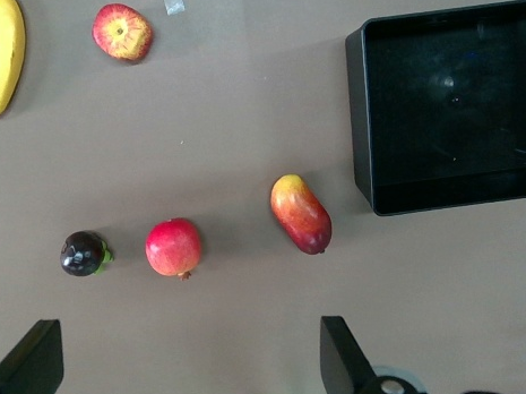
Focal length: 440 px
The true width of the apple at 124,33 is 7 cm.
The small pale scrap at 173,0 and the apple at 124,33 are 9 cm apart.
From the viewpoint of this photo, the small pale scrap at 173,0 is 59 cm away.
